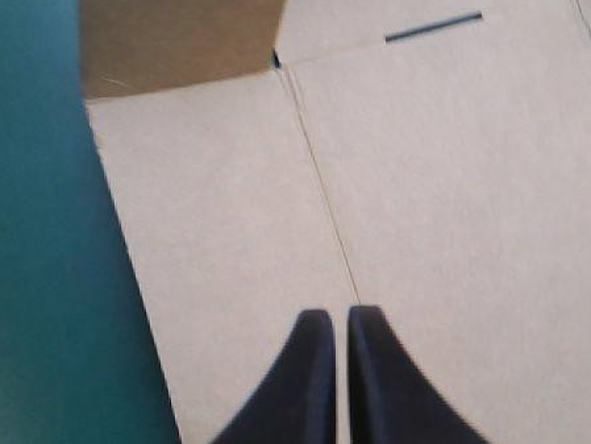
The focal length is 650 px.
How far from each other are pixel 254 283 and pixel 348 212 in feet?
0.200

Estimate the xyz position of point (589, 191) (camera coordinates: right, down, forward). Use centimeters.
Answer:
(16.9, -1.7, 36.6)

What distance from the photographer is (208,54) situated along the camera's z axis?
1.056 feet

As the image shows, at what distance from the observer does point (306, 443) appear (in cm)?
7.6

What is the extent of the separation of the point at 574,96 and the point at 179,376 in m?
0.267

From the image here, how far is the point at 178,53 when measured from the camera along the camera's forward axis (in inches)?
12.40

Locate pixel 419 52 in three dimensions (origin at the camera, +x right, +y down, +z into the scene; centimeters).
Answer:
(6.9, -9.5, 35.7)

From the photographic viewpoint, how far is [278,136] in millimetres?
341

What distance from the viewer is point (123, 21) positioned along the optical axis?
0.290 meters

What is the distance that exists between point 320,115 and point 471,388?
16.5cm

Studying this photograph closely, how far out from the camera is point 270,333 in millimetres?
330

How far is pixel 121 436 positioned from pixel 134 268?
0.253ft

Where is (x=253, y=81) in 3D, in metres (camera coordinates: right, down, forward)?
(-0.022, -0.074, 0.341)

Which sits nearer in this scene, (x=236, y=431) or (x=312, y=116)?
(x=236, y=431)

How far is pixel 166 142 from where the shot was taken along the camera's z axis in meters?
0.332

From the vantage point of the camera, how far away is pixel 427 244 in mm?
348

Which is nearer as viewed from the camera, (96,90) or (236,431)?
(236,431)

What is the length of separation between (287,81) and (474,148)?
0.111 metres

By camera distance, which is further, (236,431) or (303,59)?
(303,59)

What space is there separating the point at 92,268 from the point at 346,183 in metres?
0.133

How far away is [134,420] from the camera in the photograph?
0.316m
